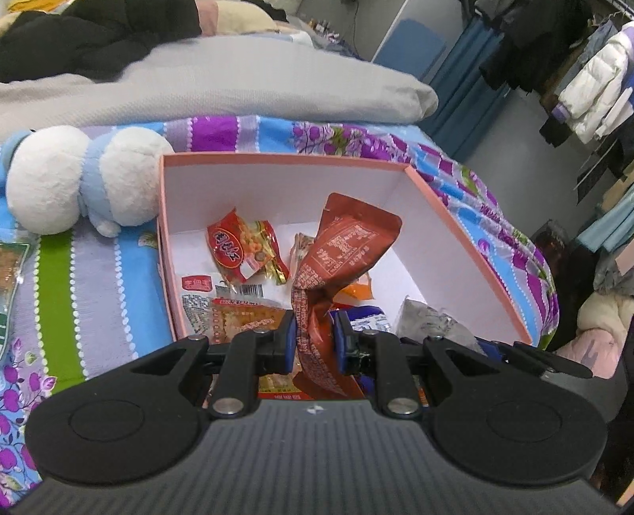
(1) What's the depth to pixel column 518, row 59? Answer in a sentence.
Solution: In camera coordinates, pixel column 518, row 59 has a depth of 91 centimeters.
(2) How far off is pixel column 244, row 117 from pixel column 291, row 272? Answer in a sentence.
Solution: Taking depth into account, pixel column 291, row 272 and pixel column 244, row 117 are 27 centimeters apart.
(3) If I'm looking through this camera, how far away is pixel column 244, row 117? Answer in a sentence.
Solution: In camera coordinates, pixel column 244, row 117 has a depth of 44 centimeters.
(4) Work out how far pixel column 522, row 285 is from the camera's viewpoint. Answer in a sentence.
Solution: Relative to the camera, pixel column 522, row 285 sits at a depth of 56 centimeters.
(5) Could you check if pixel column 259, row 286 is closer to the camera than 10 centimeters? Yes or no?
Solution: no
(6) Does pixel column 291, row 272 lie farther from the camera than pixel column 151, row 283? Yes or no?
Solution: yes
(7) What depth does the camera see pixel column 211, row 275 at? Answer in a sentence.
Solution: Relative to the camera, pixel column 211, row 275 sits at a depth of 32 centimeters.
